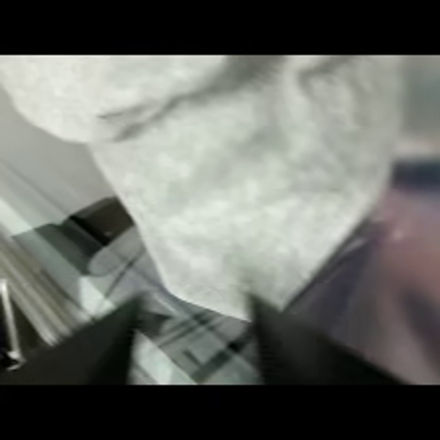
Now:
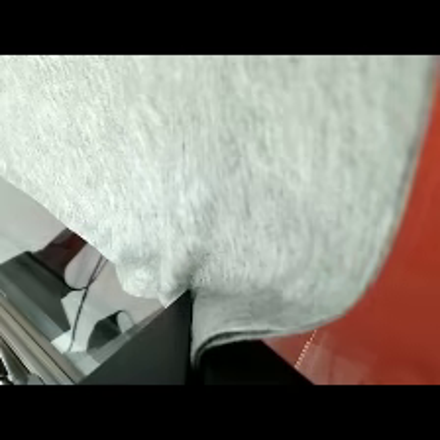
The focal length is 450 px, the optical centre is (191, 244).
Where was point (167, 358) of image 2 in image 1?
on the gripper
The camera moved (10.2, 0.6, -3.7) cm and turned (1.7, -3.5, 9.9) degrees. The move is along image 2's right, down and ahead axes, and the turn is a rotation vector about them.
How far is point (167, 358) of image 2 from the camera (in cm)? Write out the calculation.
Same point in image 1: it moves with the camera, so can't triangulate
Depth by eye ~ 11.1 cm
